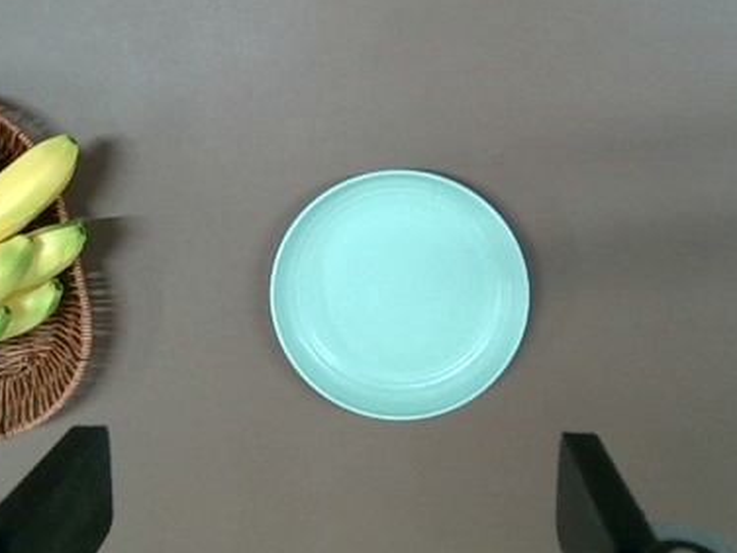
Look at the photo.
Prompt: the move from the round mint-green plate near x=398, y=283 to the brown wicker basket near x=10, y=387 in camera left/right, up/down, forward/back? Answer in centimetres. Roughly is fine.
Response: Left 32 centimeters, down 9 centimeters, forward 1 centimeter.

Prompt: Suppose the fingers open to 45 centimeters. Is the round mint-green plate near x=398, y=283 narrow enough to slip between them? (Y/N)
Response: Y.

